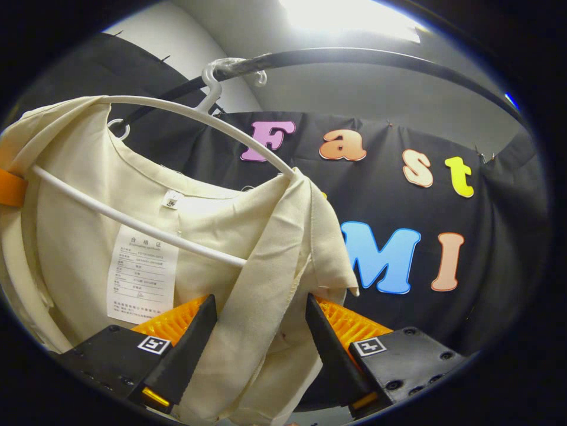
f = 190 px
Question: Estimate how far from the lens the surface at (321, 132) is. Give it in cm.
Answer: 98.3 centimeters

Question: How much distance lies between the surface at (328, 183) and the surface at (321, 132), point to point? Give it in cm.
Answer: 39.3 centimeters

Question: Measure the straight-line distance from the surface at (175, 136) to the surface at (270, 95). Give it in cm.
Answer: 195.8 centimeters

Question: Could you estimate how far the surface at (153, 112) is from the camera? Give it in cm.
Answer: 94.5 centimeters

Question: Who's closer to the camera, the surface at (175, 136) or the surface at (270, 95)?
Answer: The surface at (175, 136)

